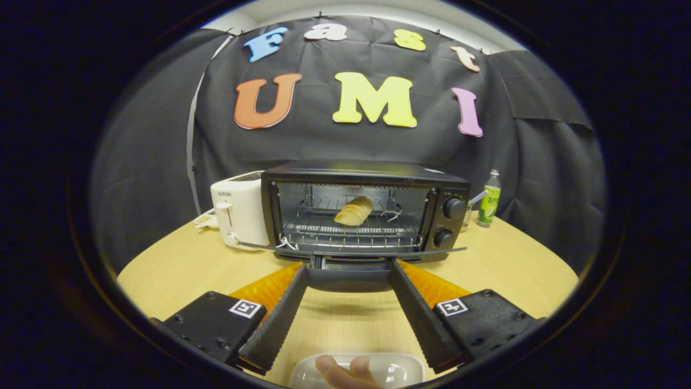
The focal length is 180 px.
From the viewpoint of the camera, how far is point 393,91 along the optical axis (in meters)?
0.611

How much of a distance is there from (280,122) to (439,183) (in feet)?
2.062

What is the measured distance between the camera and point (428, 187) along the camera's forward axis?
0.237 meters

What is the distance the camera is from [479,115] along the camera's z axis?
0.602m

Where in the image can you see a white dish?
[394, 370]

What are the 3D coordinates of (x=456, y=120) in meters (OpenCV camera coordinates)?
(0.481, -0.419, 0.612)

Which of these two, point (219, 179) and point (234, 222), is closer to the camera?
point (234, 222)

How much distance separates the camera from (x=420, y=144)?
63.7 centimetres

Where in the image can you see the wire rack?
[351, 231]

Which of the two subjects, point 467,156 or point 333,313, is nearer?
point 333,313

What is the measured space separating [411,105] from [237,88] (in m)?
0.810

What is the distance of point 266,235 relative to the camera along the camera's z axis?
1.054 feet

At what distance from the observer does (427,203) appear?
25.4 cm

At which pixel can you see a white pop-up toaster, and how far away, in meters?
(237,213), 0.282 meters

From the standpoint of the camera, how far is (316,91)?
0.581m

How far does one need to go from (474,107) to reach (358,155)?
0.678 meters

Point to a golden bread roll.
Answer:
(354, 210)

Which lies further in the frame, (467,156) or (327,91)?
(467,156)

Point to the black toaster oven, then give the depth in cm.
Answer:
(365, 175), 23.3 cm

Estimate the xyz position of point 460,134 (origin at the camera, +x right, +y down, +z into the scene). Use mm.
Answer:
(494, -343, 626)

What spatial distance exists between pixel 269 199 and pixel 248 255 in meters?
0.171

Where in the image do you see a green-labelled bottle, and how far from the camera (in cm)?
(489, 204), 42.7 cm

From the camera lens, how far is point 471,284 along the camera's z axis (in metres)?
0.228
